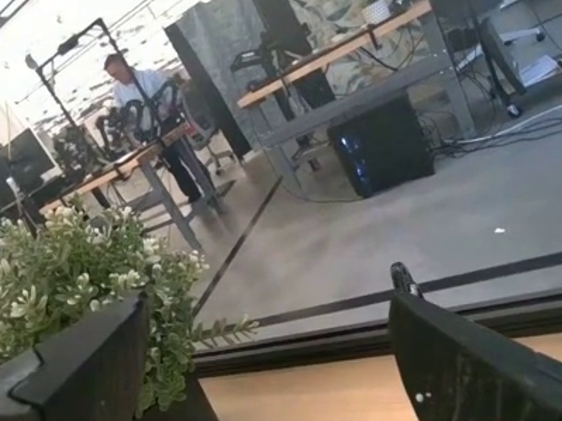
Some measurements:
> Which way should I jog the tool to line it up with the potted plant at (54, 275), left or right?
left
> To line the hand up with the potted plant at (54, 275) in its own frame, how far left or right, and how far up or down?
122 millimeters to the left / 64 millimeters down
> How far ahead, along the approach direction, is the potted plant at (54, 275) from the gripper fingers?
159 millimeters
